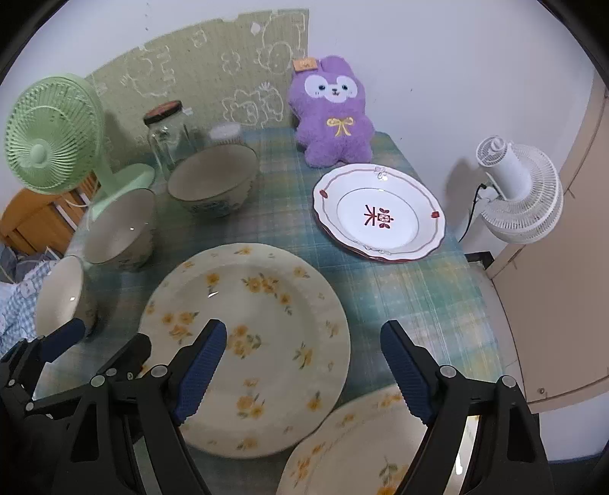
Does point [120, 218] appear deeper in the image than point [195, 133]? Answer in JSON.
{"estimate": false}
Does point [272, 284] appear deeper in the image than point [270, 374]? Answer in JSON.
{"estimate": true}
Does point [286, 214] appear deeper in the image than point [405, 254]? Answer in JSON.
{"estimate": true}
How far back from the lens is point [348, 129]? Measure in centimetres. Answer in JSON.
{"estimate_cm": 32.6}
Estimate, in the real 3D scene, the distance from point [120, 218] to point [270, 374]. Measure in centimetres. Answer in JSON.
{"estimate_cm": 29.2}
